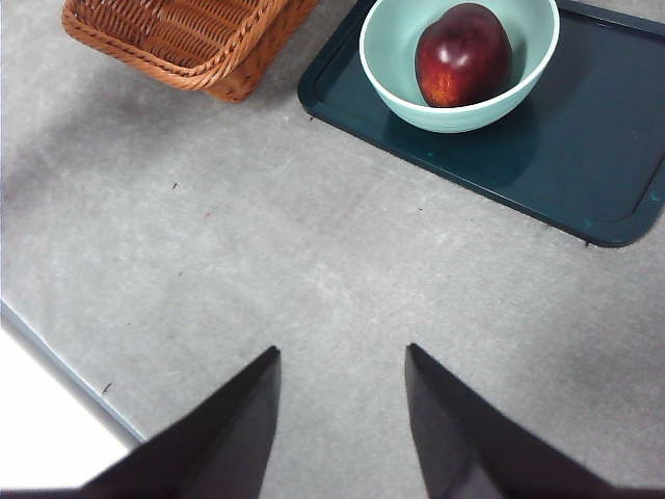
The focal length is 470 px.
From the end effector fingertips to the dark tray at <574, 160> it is 24.6 cm.
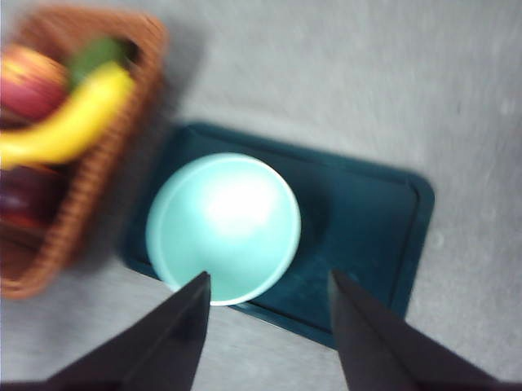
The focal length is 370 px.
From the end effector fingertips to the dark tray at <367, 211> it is 22.1 cm.
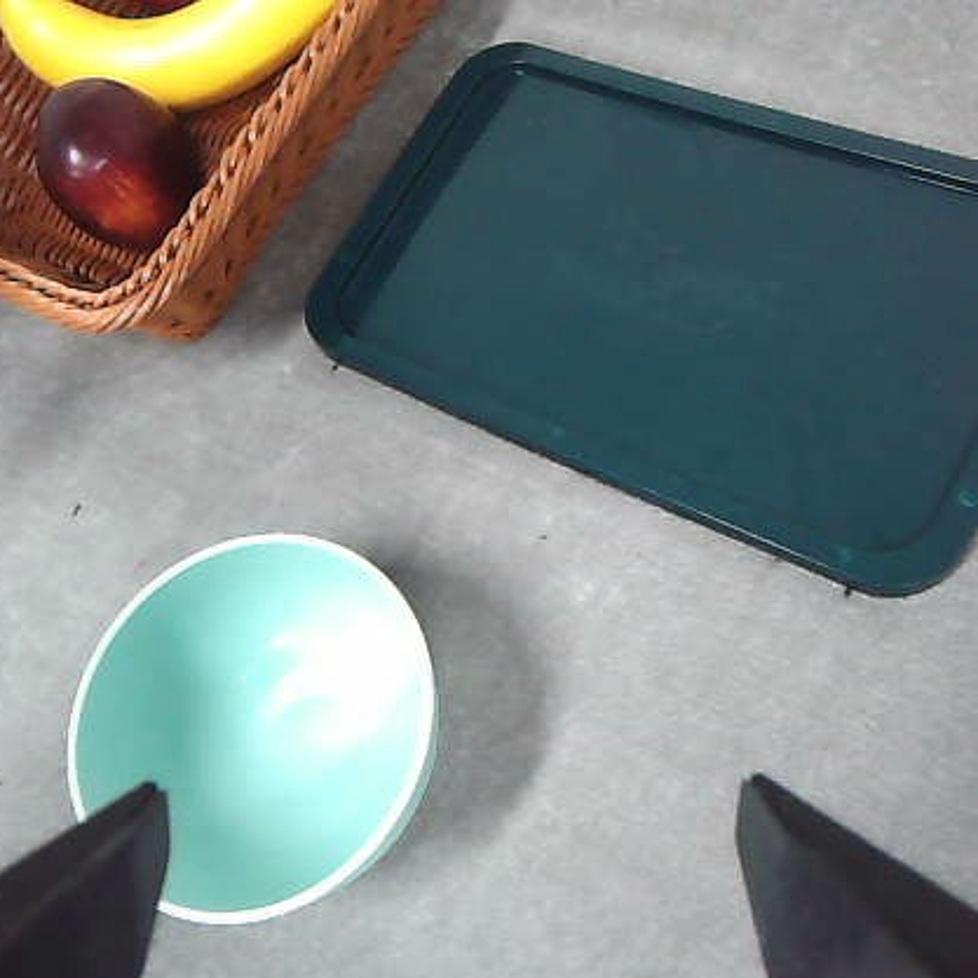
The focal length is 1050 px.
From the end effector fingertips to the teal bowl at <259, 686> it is 26.7 cm.
